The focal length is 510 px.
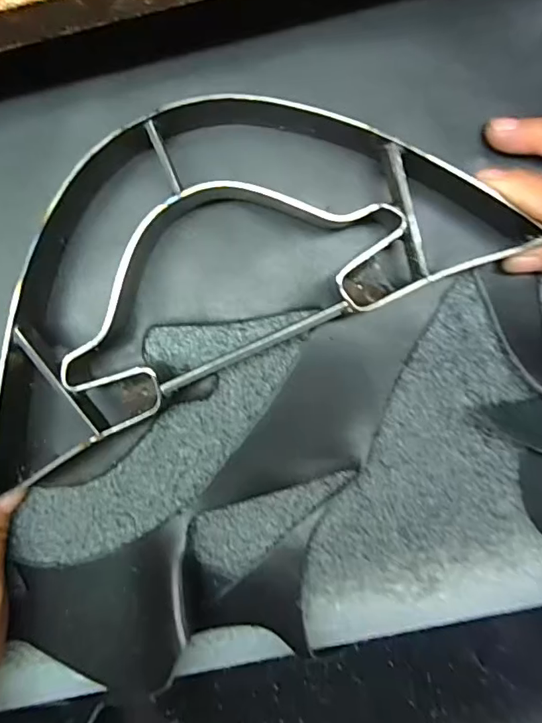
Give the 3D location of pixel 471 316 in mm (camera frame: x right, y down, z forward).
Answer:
(101, -24, 256)

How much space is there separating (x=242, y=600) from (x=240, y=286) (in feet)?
0.531

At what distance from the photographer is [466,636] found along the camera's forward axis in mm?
309

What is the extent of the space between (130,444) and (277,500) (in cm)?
8.2

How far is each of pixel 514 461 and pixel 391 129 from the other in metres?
0.178

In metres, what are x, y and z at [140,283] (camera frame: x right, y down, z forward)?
(-0.066, -0.040, 0.252)

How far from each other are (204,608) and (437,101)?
0.920 feet

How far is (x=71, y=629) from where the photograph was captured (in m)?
0.271

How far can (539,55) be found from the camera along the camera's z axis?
0.238 meters

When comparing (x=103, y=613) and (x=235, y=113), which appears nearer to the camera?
(x=235, y=113)

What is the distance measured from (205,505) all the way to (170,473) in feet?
0.081

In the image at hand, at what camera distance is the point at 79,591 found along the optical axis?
267 mm

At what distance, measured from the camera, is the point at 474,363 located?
0.852 feet

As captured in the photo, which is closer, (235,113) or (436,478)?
(235,113)

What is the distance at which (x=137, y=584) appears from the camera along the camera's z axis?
26.1 cm

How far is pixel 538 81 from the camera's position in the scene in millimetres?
241

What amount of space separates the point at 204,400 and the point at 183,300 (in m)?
0.052

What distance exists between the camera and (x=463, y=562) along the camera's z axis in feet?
0.887

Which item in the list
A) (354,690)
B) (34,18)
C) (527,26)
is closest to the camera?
(34,18)

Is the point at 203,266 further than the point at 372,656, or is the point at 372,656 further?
the point at 372,656

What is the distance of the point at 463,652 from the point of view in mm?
310

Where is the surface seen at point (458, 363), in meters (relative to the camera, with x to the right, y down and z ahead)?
(0.095, 0.000, 0.260)

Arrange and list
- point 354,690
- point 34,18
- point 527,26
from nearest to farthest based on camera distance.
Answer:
point 34,18
point 527,26
point 354,690
